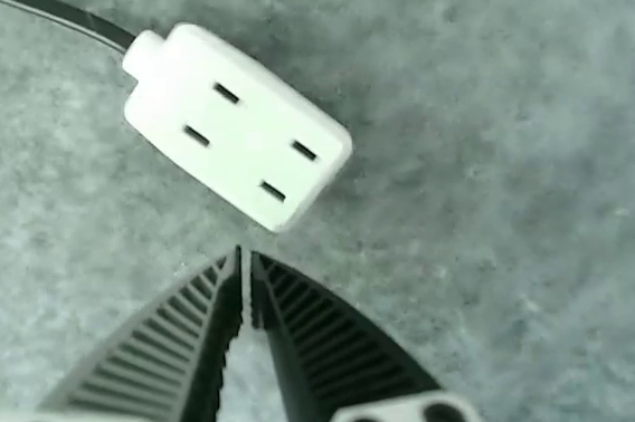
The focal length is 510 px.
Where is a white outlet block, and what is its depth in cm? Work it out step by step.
Location: (237, 142)
Edge pixels: (130, 48), (320, 190)
Size in the image = √((320 − 130)² + (190 − 48)²) = 237 px
True size ≈ 5.1 cm
Depth = focal length × true size ÷ size in the image = 510 × 5.1 ÷ 237 = 11.0 cm
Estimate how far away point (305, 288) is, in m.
0.113
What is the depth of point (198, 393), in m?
0.086
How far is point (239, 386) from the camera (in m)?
0.143
